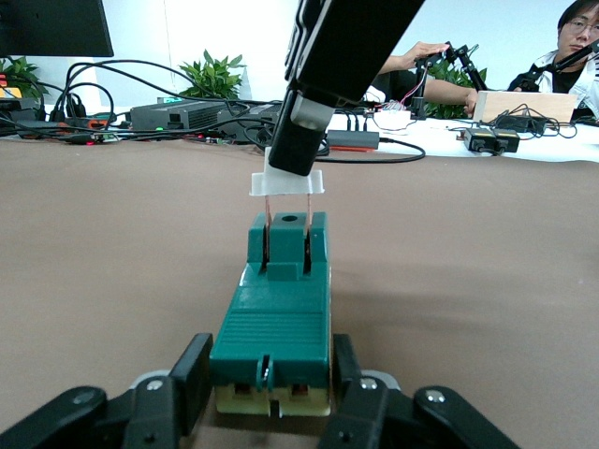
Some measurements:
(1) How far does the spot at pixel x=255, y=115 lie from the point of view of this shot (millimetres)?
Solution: 676 millimetres
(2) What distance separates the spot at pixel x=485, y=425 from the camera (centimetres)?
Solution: 9.4 centimetres
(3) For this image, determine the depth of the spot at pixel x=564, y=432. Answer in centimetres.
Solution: 14.0 centimetres
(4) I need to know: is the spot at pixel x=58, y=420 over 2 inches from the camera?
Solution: yes
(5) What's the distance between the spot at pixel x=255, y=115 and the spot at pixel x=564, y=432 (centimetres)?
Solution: 63.8 centimetres
